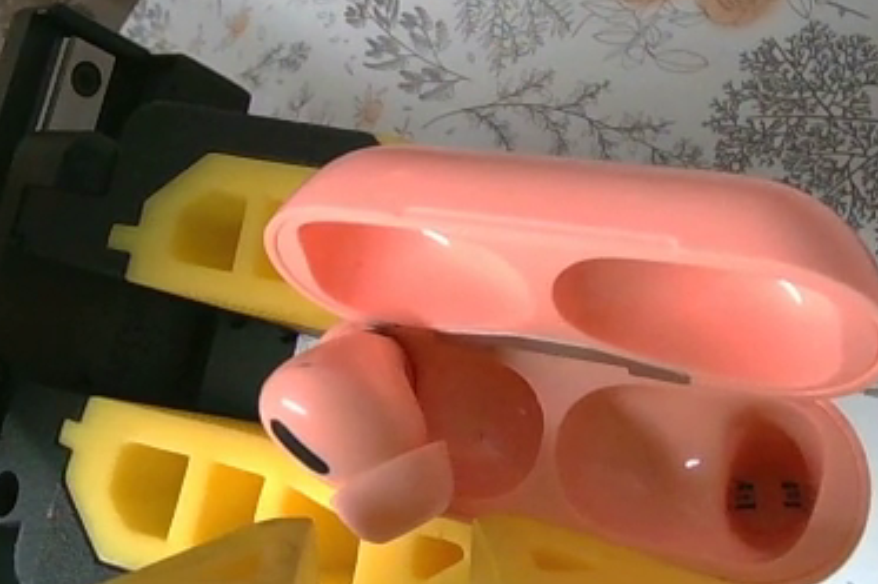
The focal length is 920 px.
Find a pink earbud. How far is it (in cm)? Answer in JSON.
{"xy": [342, 408], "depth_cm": 9.3}
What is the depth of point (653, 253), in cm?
7.9
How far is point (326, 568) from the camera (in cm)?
11.2
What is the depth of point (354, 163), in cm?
9.3
